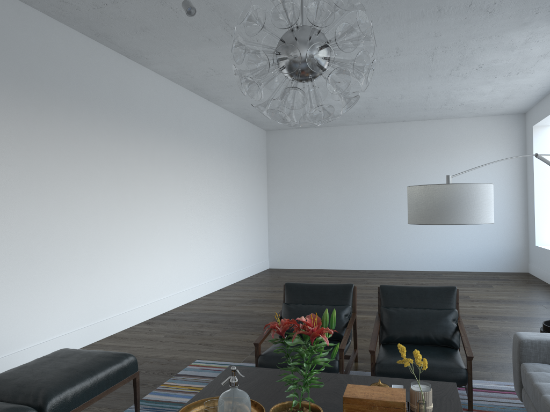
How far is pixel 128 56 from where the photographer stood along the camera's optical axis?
5.66 meters

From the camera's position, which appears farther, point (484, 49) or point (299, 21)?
point (484, 49)

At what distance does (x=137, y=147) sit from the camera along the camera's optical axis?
589 centimetres

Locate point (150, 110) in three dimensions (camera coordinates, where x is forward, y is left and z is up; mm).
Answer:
(6199, 1625, 1241)

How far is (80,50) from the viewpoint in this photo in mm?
4913

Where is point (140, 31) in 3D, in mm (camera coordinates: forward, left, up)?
(4918, 1389, 1800)

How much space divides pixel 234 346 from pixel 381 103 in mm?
5458

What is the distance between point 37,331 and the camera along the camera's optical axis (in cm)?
427

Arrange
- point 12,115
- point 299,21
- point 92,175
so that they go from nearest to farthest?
point 299,21 < point 12,115 < point 92,175

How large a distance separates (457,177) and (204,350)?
24.0ft

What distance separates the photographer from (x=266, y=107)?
1.86m

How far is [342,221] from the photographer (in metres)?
10.7

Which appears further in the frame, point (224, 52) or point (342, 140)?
point (342, 140)

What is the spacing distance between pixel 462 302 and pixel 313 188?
4.83 metres

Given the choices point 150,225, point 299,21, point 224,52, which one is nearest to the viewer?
point 299,21

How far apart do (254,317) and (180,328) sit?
38.0 inches

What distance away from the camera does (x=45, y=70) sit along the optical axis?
14.5ft

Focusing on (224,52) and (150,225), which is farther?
(150,225)

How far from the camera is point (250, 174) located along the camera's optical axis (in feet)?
32.9

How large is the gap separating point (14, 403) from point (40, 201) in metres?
2.34

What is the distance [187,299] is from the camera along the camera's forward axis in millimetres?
7088

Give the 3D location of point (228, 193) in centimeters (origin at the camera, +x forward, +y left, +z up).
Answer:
(880, 86, 22)

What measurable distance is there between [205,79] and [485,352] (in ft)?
16.0
